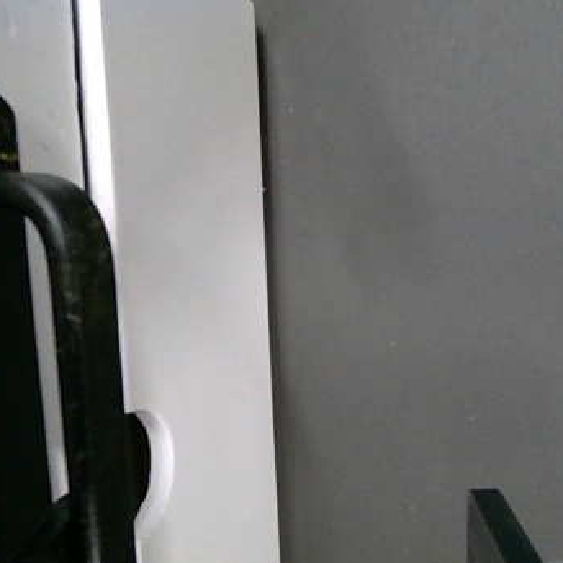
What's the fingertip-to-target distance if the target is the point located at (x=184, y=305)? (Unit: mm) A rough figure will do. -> The point located at (x=184, y=305) is 83 mm away.
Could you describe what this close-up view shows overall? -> A pale, flat panel with a rounded notch in its edge runs up the left side, with a dark bent bar in front of it. The rest is mostly a plain grey surface with a few tiny light specks. A dark, blocky tip pokes in at the lower right.
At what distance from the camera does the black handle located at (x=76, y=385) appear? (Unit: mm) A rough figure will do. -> Roughly 127 mm.
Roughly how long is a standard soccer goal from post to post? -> About 7.3 metres
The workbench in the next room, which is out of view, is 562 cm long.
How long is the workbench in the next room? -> 562 cm
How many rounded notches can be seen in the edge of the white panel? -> One
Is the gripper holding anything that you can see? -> Nothing that I can see
